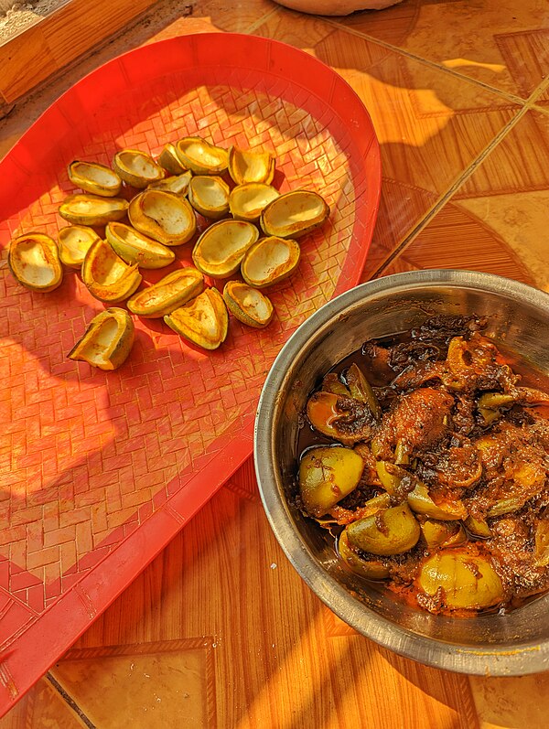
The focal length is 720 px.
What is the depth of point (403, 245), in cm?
70.3
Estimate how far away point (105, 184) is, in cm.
72.9
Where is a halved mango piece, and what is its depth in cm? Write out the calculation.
Location: (167, 294)
Edge pixels: (132, 312), (202, 275)
Size in pixels = √((202 - 132)² + (312 - 275)²) = 79 px
Physical size ≈ 7.3 cm
Depth = focal length · physical size / size in pixels = 720 · 7.3 / 79 = 66.5 cm
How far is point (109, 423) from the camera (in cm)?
62.5
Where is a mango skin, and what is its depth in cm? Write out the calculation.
Location: (461, 580)
Edge pixels: (421, 567), (503, 593)
Size in pixels = √((503 - 421)² + (593 - 567)²) = 86 px
Physical size ≈ 5.8 cm
Depth = focal length · physical size / size in pixels = 720 · 5.8 / 86 = 48.6 cm
